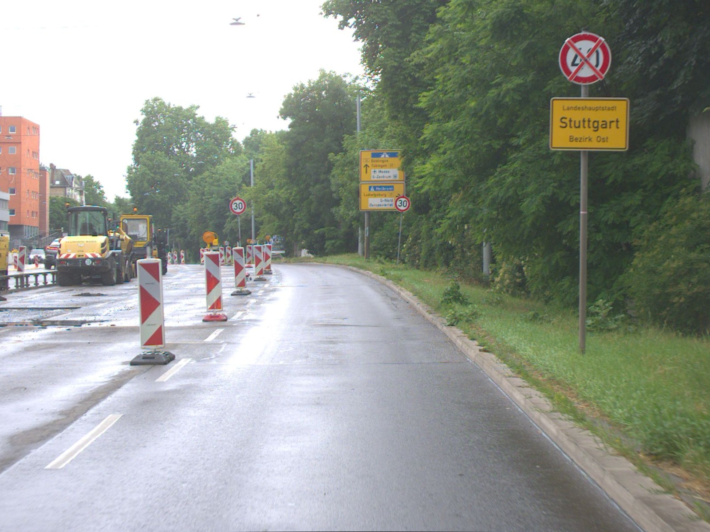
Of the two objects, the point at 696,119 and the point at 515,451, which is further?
the point at 696,119

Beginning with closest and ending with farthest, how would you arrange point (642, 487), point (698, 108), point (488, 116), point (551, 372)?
point (642, 487) → point (551, 372) → point (698, 108) → point (488, 116)

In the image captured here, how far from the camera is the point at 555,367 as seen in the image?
1536 cm

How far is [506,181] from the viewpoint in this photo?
30152 millimetres

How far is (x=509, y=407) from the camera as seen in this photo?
13.5m

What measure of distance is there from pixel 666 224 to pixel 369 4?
39.8 metres

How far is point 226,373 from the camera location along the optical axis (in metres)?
16.9

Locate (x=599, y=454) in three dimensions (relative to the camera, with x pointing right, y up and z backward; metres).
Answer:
(1.62, -1.25, -10.10)

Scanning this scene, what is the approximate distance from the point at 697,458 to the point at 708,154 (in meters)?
19.2

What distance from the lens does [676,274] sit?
24665 mm

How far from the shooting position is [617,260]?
28.7m

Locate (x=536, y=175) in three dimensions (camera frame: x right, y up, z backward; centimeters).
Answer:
(346, 171, -2898)

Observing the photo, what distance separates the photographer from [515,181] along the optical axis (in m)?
30.2

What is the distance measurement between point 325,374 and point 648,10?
15988 millimetres

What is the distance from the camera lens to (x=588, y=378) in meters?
13.9

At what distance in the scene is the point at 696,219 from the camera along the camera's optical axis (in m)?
25.7

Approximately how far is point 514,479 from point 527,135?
2004 cm

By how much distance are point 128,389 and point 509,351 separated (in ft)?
15.5

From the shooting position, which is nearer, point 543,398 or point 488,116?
point 543,398

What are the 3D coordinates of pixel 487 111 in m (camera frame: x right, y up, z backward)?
(2.61, 3.03, -29.92)

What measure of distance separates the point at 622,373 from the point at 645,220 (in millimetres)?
14288

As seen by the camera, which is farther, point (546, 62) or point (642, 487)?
point (546, 62)

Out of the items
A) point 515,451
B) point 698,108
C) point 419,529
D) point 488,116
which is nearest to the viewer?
point 419,529
